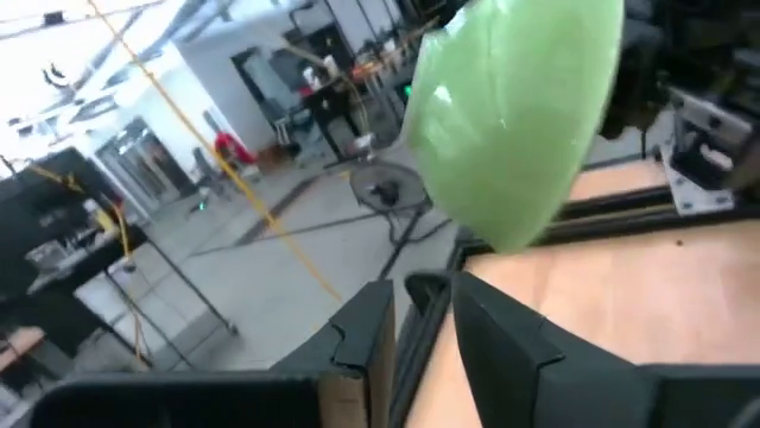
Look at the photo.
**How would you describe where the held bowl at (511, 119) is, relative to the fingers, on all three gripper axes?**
Right 3.3cm; up 4.2cm; forward 3.8cm.

